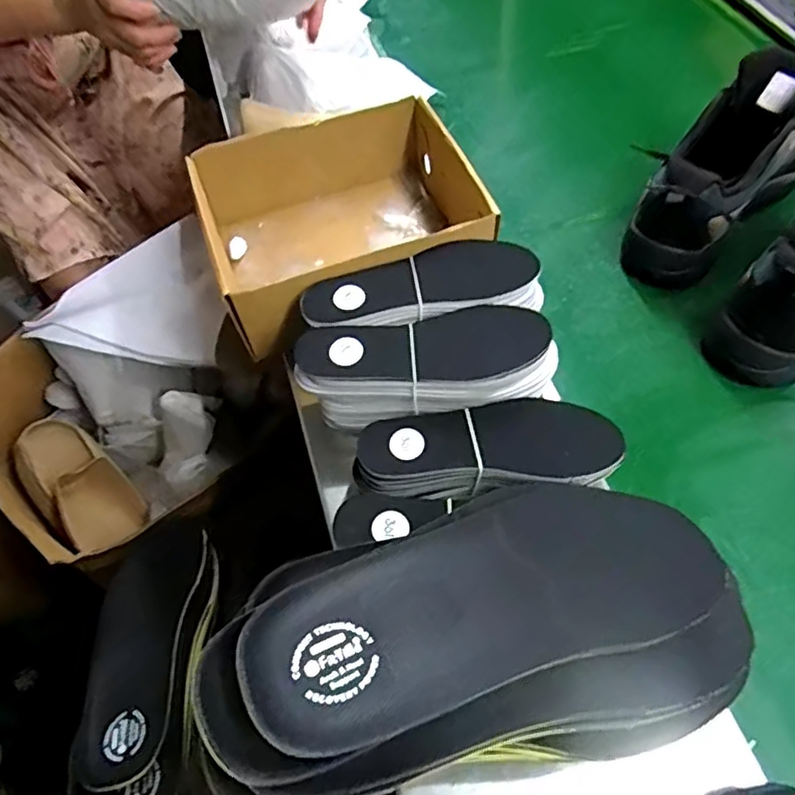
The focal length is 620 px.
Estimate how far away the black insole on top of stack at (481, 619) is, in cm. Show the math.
Edges: (241, 694), (697, 526)
Actual span ≈ 27.6 cm
Span in pixels = √((697 - 241)² + (694 - 526)²) = 486 px
Depth = focal length · actual span / span in pixels = 620 · 27.6 / 486 = 35.2 cm
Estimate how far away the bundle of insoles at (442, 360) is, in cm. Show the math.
Edges: (297, 385), (557, 348)
Actual span ≈ 23.1 cm
Span in pixels = √((557 - 297)² + (385 - 348)²) = 263 px
Depth = focal length · actual span / span in pixels = 620 · 23.1 / 263 = 54.5 cm
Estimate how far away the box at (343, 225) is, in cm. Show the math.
Edges: (212, 265), (453, 137)
Actual span ≈ 29.3 cm
Span in pixels = √((453 - 212)² + (265 - 137)²) = 273 px
Depth = focal length · actual span / span in pixels = 620 · 29.3 / 273 = 66.5 cm
